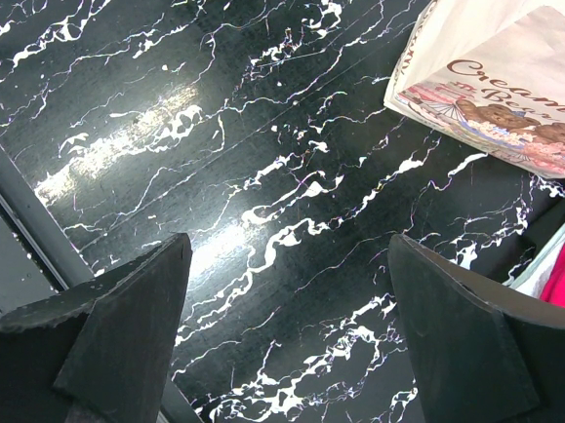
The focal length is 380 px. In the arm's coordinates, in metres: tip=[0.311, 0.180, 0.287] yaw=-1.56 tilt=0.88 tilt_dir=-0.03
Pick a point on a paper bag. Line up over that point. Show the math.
Paper bag: at (499, 69)
Spot straight below the gripper: (280, 213)
Offset right in the picture ≈ 0.131 m
Offset up in the picture ≈ 0.094 m
Picture right, in the arm's axes = (cos(yaw), sin(yaw)) = (cos(-1.56), sin(-1.56)) = (0.011, -1.000)
Picture up, in the arm's axes = (-sin(yaw), cos(yaw)) = (1.000, 0.011)
Move = offset right * picture right + offset up * picture up = 0.131 * (0.011, -1.000) + 0.094 * (1.000, 0.011) = (0.095, -0.130) m
New position = tip + move = (0.311, 0.180) + (0.095, -0.130) = (0.406, 0.050) m
Length of the move = sqrt(0.095^2 + (-0.130)^2) = 0.161 m
Lined up before moving (within 0.02 m)? 0.161 >= 0.02, so no
